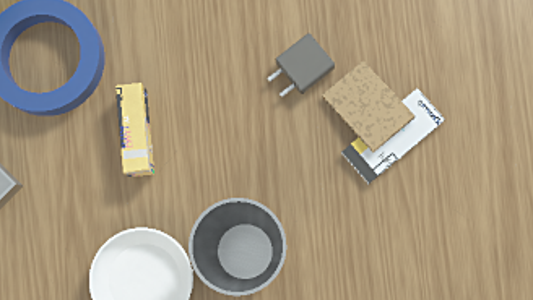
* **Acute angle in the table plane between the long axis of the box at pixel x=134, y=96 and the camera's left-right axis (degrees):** 84 deg
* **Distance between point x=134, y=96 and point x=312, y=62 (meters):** 0.169m
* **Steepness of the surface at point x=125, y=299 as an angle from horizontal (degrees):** 1 deg
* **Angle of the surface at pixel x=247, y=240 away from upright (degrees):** 90 deg
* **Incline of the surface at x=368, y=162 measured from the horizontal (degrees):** 1 deg
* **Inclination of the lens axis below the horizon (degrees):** 81 deg
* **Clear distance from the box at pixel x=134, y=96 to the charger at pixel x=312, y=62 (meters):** 0.116m
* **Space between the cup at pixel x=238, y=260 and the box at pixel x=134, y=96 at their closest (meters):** 0.081m
